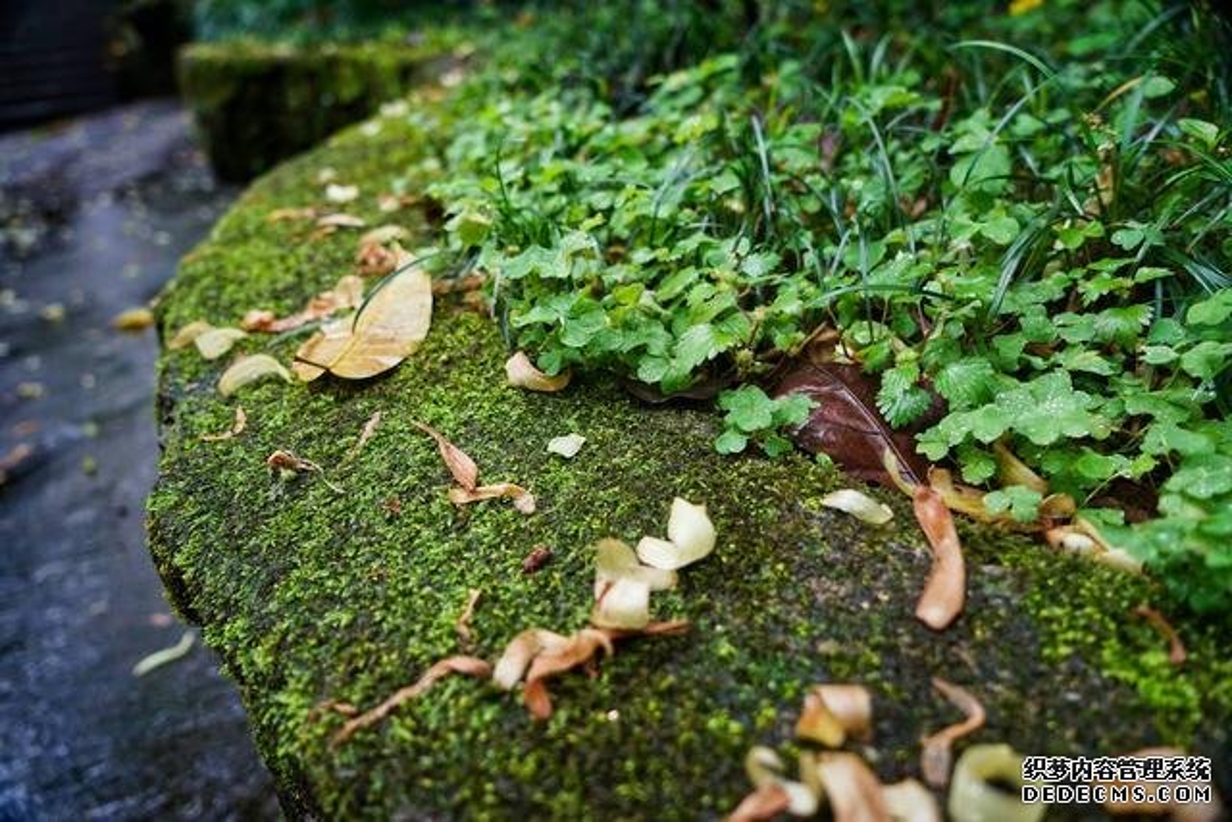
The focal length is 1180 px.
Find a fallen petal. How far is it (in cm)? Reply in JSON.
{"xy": [942, 561], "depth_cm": 44.2}
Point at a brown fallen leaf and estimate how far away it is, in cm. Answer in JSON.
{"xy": [414, 692], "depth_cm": 41.5}
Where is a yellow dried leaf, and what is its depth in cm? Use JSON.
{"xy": [372, 332], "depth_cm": 61.0}
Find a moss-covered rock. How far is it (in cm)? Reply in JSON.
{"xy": [291, 93], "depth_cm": 171.8}
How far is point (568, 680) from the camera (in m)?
0.414
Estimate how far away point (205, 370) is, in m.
0.637
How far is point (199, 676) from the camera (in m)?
0.812
